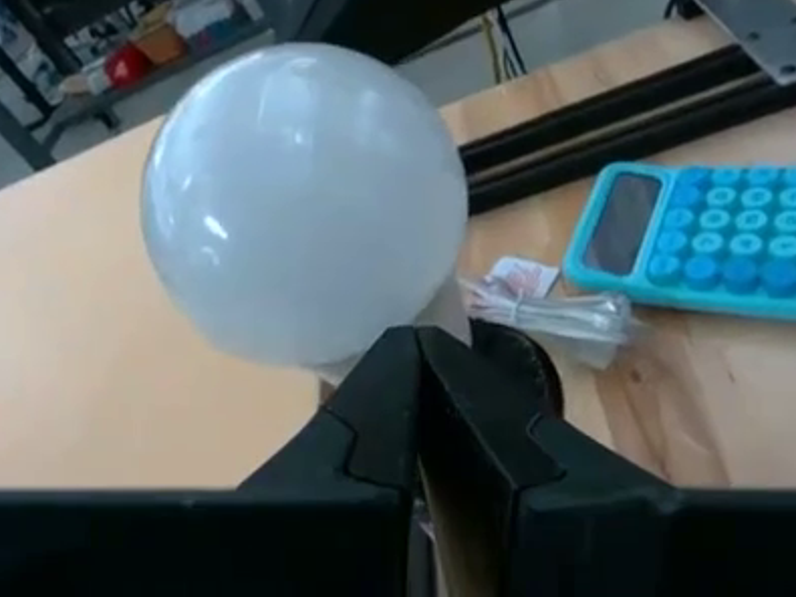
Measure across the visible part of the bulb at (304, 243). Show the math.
True size ≈ 6.0 cm
Opposite edges: (297, 43), (310, 371)
Apparent size = √((310 − 297)² + (371 − 43)²) = 328 px
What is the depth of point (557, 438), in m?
0.07
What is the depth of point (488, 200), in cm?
51.0
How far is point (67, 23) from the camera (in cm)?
279.0
